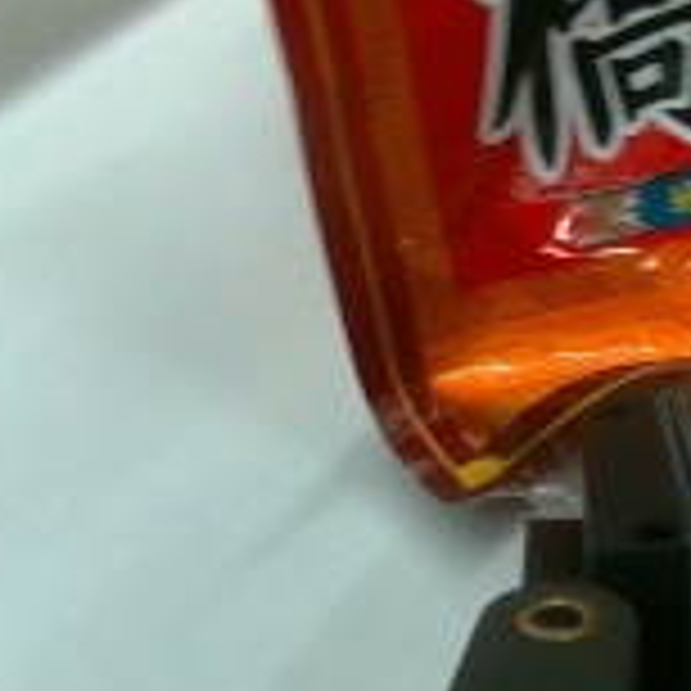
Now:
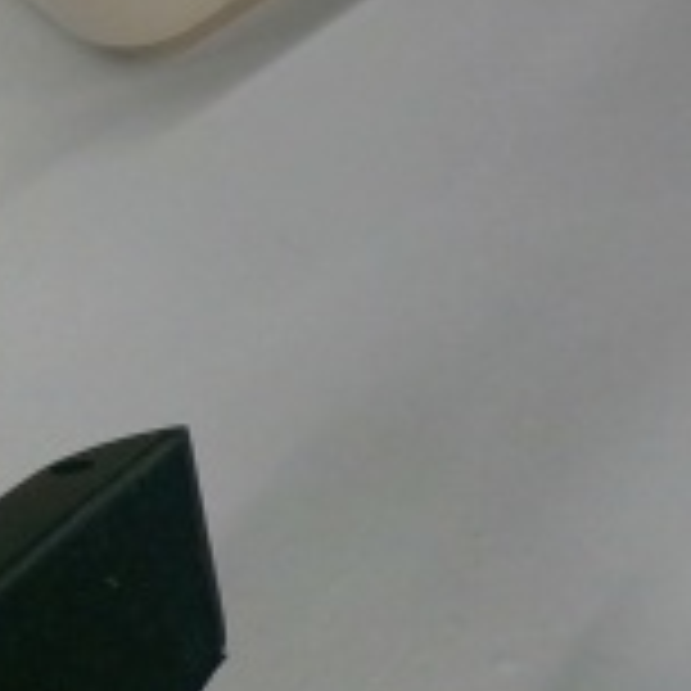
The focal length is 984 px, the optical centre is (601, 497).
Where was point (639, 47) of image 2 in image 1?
hidden
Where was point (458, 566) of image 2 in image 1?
out of view
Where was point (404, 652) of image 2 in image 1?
out of view
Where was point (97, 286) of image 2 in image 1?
out of view
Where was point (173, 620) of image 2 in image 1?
on the gripper
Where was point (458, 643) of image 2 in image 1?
out of view
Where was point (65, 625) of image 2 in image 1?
on the gripper
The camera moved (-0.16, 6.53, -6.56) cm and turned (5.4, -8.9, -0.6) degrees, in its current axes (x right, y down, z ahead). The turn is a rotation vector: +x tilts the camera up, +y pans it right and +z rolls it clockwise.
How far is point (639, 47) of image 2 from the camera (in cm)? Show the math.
Match in image 1: hidden, so can't triangulate
Estimated depth ≈ 21.1 cm
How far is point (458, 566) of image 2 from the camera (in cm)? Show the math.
Match in image 1: out of view, so can't triangulate
Estimated depth ≈ 15.4 cm
